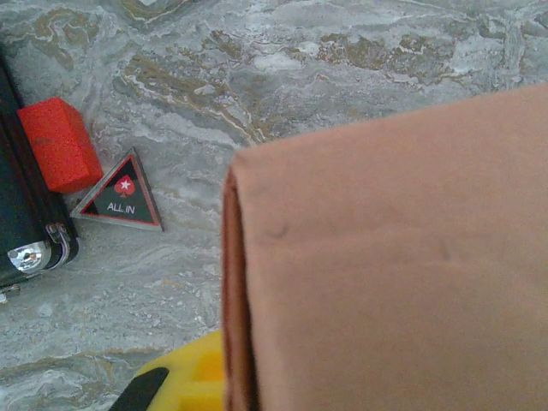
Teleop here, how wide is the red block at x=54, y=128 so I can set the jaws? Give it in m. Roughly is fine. 0.04m.
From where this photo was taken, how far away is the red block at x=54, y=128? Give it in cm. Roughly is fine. 23cm.
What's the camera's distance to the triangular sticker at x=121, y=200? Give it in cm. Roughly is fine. 25cm.
